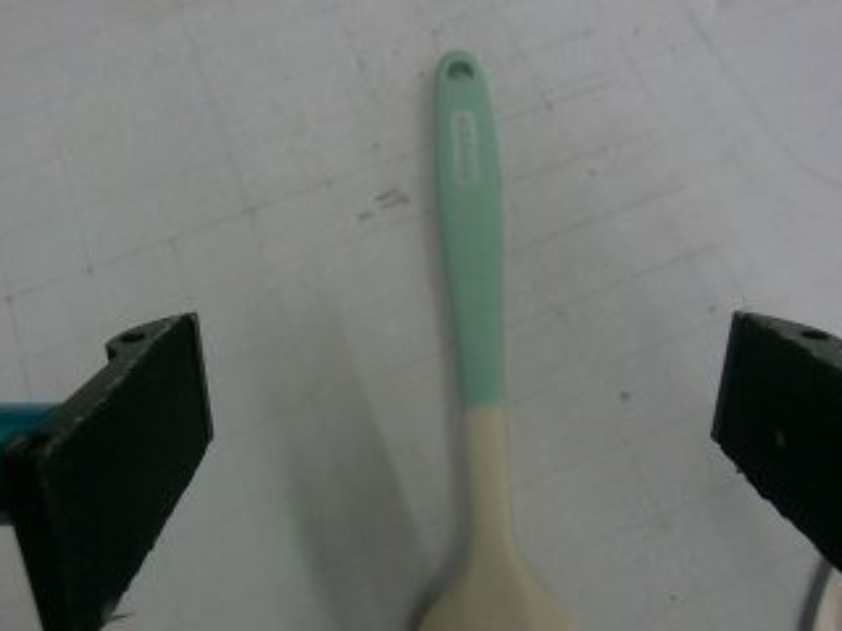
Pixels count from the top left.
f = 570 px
**width of the handle near x=467, y=174 (cm)?**
1.6

